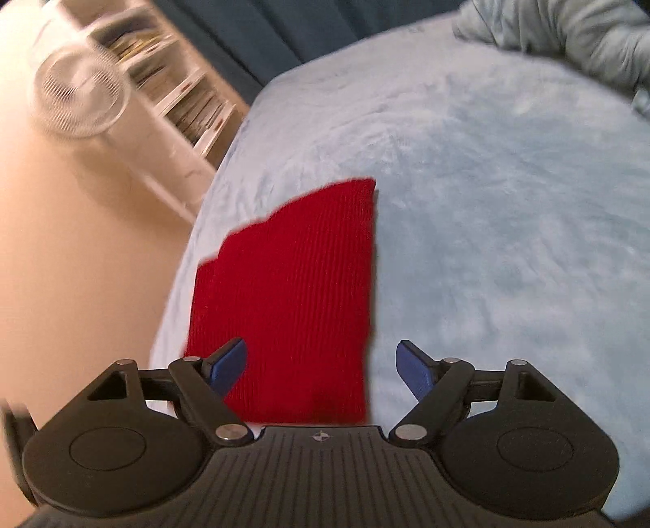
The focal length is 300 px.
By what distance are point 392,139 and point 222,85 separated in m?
1.103

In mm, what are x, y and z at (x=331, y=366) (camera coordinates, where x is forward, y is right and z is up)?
(280, 10, -89)

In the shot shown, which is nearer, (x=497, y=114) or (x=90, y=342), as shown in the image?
(x=497, y=114)

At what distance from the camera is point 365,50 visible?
34.75 inches

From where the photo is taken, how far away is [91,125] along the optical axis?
22.25 inches

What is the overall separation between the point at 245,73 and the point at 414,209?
119.4 centimetres

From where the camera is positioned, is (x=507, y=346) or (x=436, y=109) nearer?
(x=507, y=346)

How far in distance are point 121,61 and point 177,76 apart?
0.358 meters

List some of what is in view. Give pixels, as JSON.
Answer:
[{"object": "crumpled blue blanket", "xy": [569, 36]}, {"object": "garment", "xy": [293, 293]}, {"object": "white fan", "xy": [79, 95]}]

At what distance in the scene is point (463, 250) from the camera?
31.2 cm

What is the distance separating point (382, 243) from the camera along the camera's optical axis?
0.376 m

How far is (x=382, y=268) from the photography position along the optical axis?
354mm

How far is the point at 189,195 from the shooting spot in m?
1.127

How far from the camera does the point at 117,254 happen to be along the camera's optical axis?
34.35 inches

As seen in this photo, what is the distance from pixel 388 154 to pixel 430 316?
0.988 feet

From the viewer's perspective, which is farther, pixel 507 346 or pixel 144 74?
pixel 144 74

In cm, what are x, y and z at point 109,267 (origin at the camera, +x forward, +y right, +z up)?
(83.3, -70.2, 1.9)

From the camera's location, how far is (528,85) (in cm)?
39.0
